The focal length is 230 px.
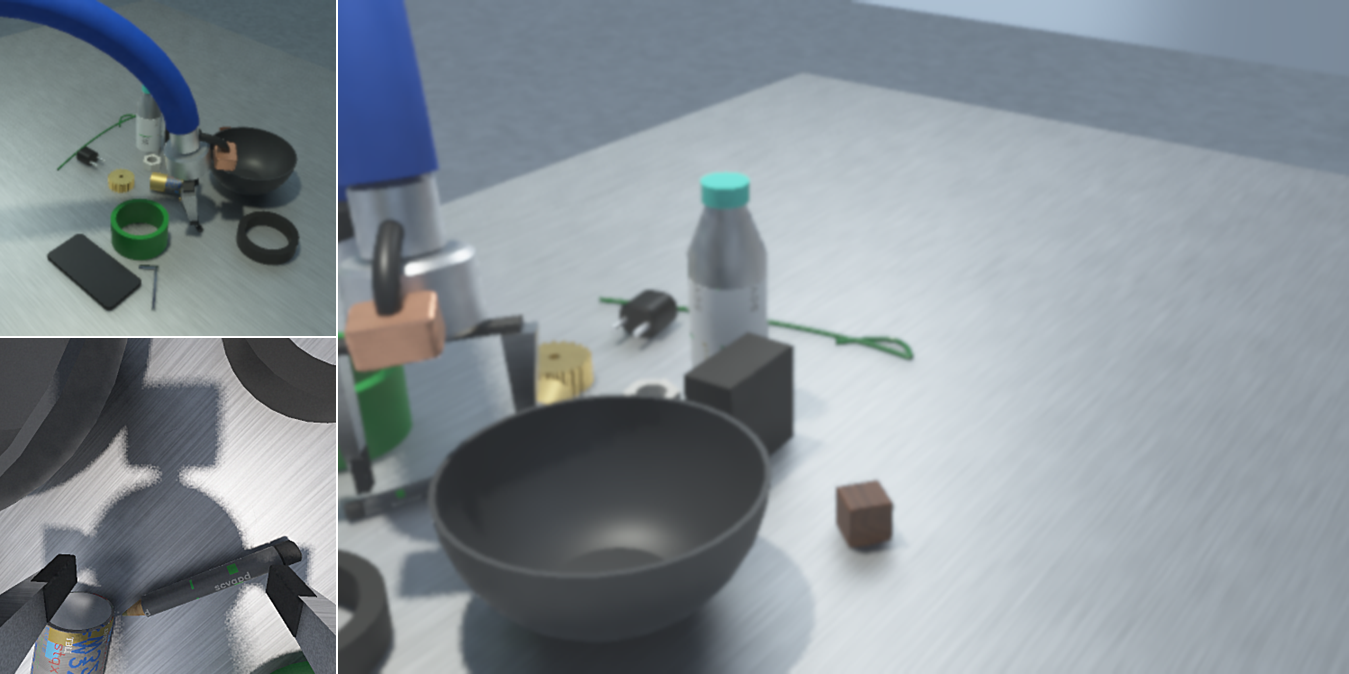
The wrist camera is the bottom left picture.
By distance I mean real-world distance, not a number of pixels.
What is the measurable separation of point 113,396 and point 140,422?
19mm

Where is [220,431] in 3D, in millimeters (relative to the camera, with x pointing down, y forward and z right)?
(-36, 110, 25)

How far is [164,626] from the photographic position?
12.0 cm

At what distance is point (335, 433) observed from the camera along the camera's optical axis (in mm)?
105

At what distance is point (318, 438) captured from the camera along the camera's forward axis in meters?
0.106

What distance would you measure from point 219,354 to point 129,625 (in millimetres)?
144

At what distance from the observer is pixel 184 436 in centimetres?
11.2

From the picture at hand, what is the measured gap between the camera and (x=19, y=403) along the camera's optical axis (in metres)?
0.115

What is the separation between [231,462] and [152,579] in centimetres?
7.1

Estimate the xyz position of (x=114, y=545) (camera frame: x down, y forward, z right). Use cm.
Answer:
(2.1, 12.0, -2.8)

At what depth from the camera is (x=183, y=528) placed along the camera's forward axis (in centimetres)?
11.5

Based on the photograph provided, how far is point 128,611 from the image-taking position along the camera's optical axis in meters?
0.114

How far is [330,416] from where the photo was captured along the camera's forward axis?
3.81 inches

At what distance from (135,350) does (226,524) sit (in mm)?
97

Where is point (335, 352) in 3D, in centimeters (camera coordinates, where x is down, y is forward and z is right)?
(-6.9, 10.3, 7.5)

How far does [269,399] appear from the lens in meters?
0.100
